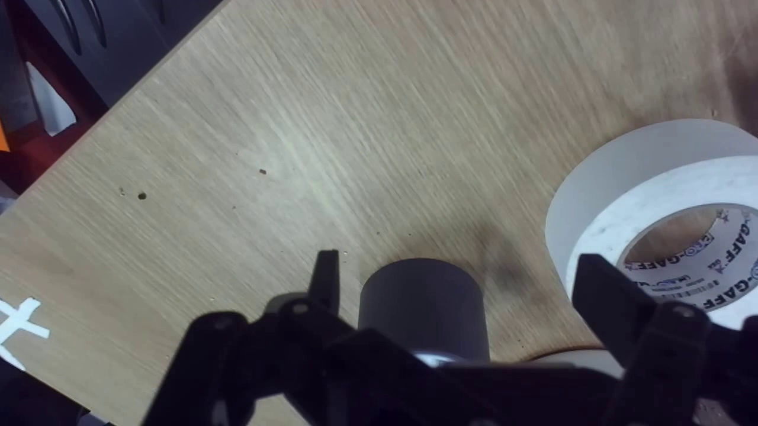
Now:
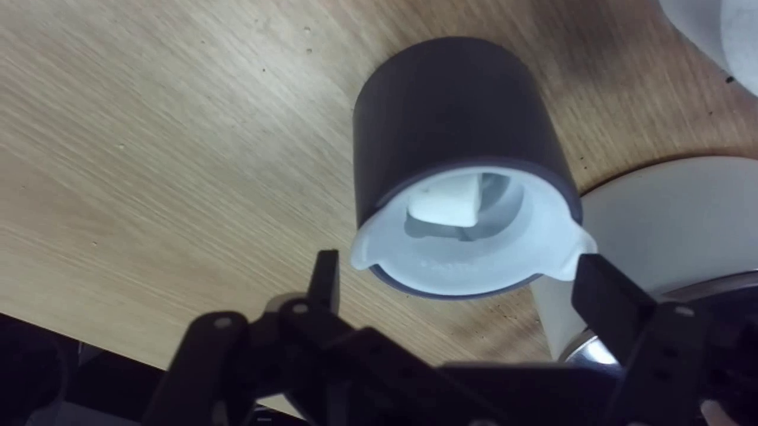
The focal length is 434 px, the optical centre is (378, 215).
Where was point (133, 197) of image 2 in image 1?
hidden
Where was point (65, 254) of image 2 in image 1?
[140, 362]
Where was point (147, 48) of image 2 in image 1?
[246, 250]
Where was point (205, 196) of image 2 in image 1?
hidden
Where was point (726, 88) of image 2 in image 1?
hidden
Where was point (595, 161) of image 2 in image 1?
[528, 343]
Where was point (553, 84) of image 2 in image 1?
[495, 295]
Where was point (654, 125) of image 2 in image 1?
[564, 326]
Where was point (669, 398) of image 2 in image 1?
on the gripper
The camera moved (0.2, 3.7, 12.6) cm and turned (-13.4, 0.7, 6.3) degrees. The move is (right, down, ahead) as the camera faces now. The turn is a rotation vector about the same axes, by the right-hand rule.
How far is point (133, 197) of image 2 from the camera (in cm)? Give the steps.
In image 1: hidden, so can't triangulate
Depth by eye ≈ 26.8 cm
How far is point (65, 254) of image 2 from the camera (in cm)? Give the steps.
In image 1: (140, 362)
Lens distortion: small
Without the rotation = (140, 362) rotated by (13.4, -0.7, -6.3) degrees = (158, 280)
Parallax in x = 158 - 65 = 93 px
Pixels from centre = 158 - 378 = -220 px
Depth = (focal length × move right - pixels from centre × move ahead) / parallax = (434 × 0.2 - (-220) × 12.6) / 93 = (86.8 - (-2772)) / 93 = 2858.8 / 93 = 30.7 cm
